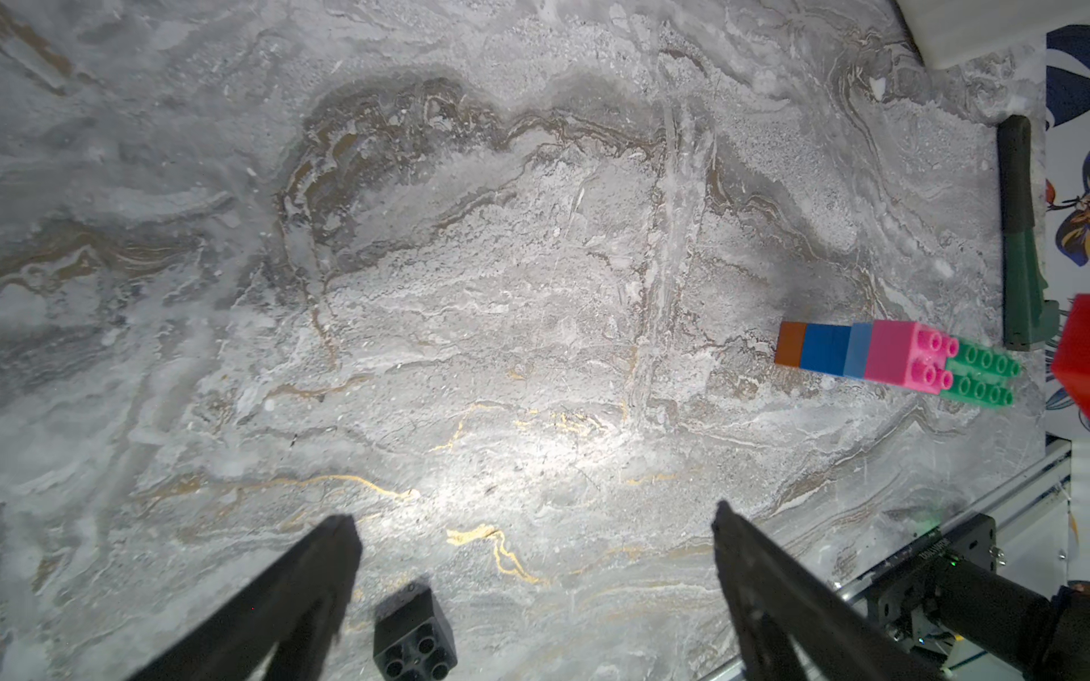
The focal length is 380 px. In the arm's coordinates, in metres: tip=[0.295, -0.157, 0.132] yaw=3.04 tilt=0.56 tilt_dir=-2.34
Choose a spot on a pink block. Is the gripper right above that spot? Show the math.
Pink block: at (910, 348)
Where the gripper would land: (457, 413)
Error right in the image ~ 0.211 m
Error up in the image ~ 0.033 m
Image right, in the arm's axes = (cos(yaw), sin(yaw)) = (cos(3.04), sin(3.04)) = (-0.995, 0.101)
Image up, in the arm's axes = (-sin(yaw), cos(yaw)) = (-0.101, -0.995)
Move = error right * image right + error up * image up = 0.211 * (-0.995, 0.101) + 0.033 * (-0.101, -0.995) = (-0.213, -0.012) m
Target = tip + move = (0.295, -0.157) + (-0.213, -0.012) = (0.082, -0.169) m
Length of the move = sqrt((-0.213)**2 + (-0.012)**2) = 0.213 m
Lined up (within 0.02 m)? 0.213 >= 0.02, so no
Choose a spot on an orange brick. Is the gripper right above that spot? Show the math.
Orange brick: at (792, 330)
Where the gripper would land: (457, 413)
Error right in the image ~ 0.246 m
Error up in the image ~ 0.037 m
Image right, in the arm's axes = (cos(yaw), sin(yaw)) = (cos(3.04), sin(3.04)) = (-0.995, 0.101)
Image up, in the arm's axes = (-sin(yaw), cos(yaw)) = (-0.101, -0.995)
Move = error right * image right + error up * image up = 0.246 * (-0.995, 0.101) + 0.037 * (-0.101, -0.995) = (-0.249, -0.012) m
Target = tip + move = (0.295, -0.157) + (-0.249, -0.012) = (0.046, -0.169) m
Length of the move = sqrt((-0.249)**2 + (-0.012)**2) = 0.249 m
Lined up (within 0.02 m)? 0.249 >= 0.02, so no
